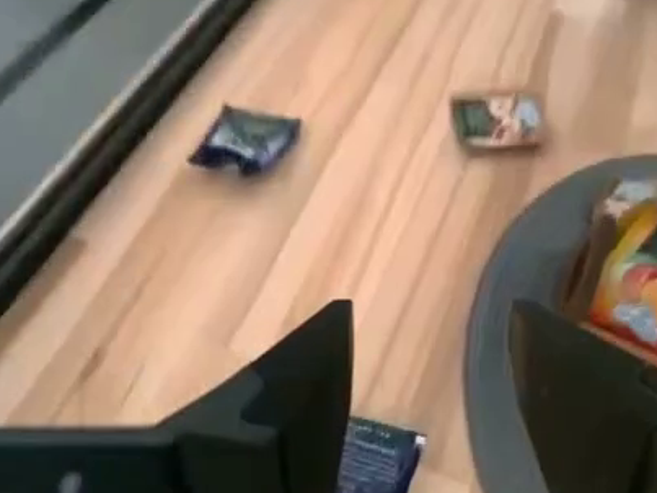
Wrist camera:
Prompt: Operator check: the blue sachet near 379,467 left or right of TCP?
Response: Left.

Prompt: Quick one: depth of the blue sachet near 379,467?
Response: 27.5 cm.

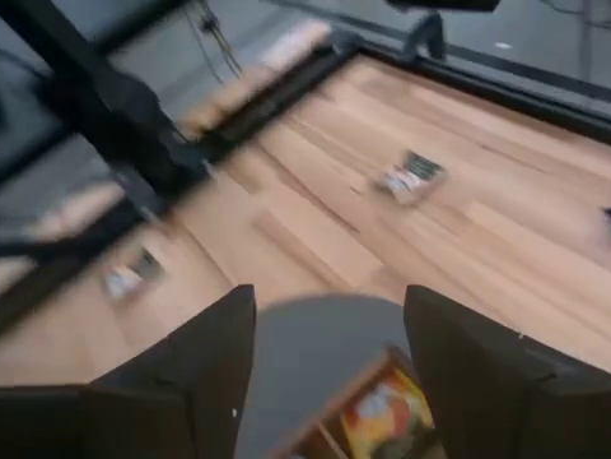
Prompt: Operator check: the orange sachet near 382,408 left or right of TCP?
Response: Right.

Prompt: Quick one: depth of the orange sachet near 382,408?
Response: 30.1 cm.

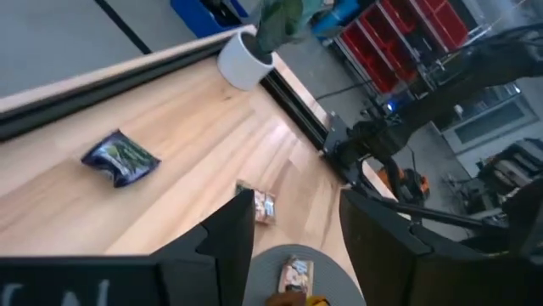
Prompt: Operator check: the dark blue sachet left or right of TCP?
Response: Left.

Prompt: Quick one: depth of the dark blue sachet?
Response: 30.4 cm.

